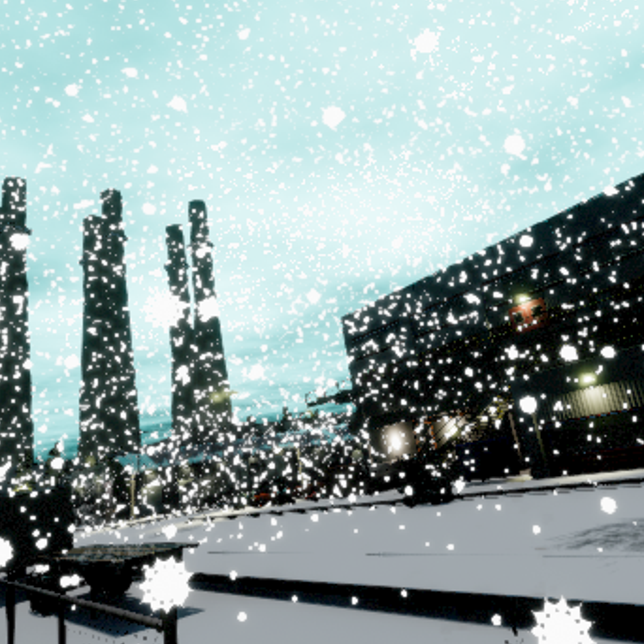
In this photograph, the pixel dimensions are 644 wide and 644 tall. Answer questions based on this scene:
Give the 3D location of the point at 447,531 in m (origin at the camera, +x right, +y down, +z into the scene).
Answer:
(4.21, 6.70, 20.49)

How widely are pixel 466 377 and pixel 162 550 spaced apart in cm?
3166

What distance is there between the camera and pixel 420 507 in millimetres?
30136

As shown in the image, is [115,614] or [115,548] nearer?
[115,614]

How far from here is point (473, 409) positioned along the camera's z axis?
4405 cm

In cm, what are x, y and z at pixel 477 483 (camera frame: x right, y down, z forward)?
(946, 937, 3689)

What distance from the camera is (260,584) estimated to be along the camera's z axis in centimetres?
1707

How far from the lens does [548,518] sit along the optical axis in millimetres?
19039

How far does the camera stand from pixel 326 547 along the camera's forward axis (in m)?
22.7

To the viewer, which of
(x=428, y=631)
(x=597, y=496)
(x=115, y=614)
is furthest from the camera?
(x=597, y=496)

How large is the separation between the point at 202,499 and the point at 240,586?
212ft

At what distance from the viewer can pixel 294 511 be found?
140ft

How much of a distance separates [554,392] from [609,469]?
412 centimetres

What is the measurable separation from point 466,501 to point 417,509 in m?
2.38

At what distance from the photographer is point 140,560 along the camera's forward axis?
19.5 m

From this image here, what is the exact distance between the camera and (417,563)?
14527 mm

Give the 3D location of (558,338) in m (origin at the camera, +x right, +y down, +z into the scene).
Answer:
(15.27, 0.88, 37.91)

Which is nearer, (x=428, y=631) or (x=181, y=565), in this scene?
(x=181, y=565)

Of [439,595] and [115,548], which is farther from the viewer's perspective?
[115,548]

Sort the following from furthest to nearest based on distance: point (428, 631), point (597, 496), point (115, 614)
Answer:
point (597, 496), point (428, 631), point (115, 614)

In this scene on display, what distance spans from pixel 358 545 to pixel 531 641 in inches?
493

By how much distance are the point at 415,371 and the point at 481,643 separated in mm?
34888

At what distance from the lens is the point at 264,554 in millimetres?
21666
